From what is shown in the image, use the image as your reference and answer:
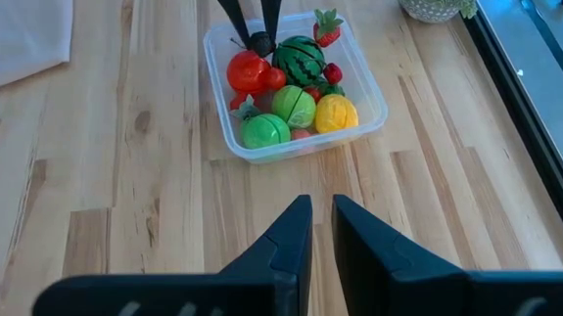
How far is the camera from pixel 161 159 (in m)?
0.38

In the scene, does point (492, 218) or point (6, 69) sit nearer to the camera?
point (492, 218)

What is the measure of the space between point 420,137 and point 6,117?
0.52m

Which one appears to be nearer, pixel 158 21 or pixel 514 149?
pixel 514 149

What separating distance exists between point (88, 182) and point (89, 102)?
0.371 feet

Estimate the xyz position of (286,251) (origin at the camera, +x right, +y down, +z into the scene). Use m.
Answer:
(0.001, 0.020, 0.066)

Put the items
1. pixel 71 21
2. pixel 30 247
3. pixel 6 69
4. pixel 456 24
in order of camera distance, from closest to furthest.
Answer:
pixel 30 247 < pixel 6 69 < pixel 71 21 < pixel 456 24

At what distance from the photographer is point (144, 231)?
0.34m

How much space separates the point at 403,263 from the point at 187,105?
39.5cm

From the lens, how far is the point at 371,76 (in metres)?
0.36

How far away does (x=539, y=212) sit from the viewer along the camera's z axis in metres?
0.38

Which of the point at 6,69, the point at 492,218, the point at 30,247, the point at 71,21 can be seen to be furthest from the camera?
the point at 71,21

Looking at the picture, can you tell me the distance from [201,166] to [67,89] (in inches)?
8.35

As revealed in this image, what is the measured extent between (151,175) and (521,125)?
0.49 meters

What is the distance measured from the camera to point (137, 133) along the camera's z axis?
39.4cm

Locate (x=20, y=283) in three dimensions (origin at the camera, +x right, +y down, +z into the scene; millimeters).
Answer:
(-255, 122, 316)

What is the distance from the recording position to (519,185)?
1.285ft

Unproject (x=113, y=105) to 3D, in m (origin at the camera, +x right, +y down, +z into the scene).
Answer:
(-0.216, -0.068, 0.410)

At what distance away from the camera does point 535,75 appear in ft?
6.04

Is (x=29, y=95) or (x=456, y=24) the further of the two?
(x=456, y=24)

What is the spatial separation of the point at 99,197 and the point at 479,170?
1.510ft

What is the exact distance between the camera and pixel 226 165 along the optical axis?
1.254 feet

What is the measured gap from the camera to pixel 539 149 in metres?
0.40
